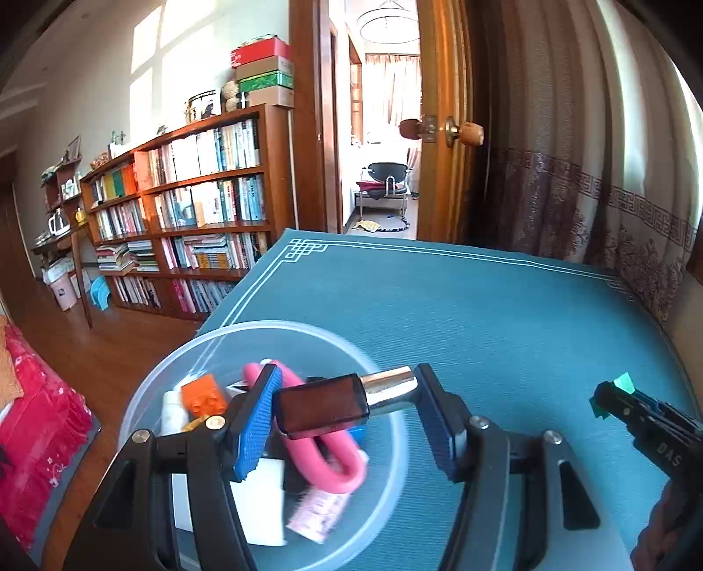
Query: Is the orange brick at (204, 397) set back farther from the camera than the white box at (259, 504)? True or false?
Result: true
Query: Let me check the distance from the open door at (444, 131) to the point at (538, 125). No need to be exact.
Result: 11 in
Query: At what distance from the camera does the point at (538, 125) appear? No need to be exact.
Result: 17 in
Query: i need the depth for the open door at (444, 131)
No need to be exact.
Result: 17 in
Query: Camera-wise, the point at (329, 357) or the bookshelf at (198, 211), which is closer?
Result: the point at (329, 357)
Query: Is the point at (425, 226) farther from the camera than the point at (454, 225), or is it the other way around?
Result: the point at (454, 225)
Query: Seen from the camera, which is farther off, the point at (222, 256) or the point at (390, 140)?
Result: the point at (390, 140)
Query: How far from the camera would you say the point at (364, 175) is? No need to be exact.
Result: 109 in
